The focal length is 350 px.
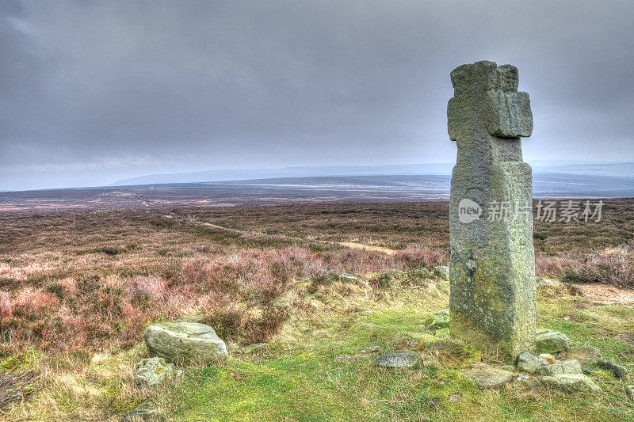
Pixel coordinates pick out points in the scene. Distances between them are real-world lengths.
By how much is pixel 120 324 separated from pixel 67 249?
1593 centimetres

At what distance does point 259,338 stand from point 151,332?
1.73 meters

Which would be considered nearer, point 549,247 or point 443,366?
point 443,366

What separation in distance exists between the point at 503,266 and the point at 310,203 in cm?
5801

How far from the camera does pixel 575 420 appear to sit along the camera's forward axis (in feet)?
10.5

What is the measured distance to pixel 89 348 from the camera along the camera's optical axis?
5.91 metres

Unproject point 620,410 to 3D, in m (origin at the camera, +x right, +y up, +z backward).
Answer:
(2.84, -1.87, -3.28)

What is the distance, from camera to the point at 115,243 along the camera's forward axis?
69.9 ft

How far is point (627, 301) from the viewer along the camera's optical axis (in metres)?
7.78

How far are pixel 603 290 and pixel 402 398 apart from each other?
8.25 m

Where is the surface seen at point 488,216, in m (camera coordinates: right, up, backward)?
(2.31, -0.07, -4.72)

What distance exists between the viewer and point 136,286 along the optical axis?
32.2 ft

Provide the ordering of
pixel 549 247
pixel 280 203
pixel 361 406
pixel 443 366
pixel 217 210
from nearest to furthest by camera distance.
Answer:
pixel 361 406 → pixel 443 366 → pixel 549 247 → pixel 217 210 → pixel 280 203

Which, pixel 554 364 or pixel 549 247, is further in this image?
pixel 549 247

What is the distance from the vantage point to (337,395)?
3.83 m

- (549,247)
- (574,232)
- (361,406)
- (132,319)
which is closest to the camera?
(361,406)

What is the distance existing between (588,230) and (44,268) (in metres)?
29.8

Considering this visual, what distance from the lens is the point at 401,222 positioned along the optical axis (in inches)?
1240

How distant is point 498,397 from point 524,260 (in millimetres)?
1976

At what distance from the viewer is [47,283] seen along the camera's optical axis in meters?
10.2

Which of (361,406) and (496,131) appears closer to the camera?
(361,406)

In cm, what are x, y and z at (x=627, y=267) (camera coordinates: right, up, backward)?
(885, -161, -999)

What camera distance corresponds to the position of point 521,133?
4.87 metres
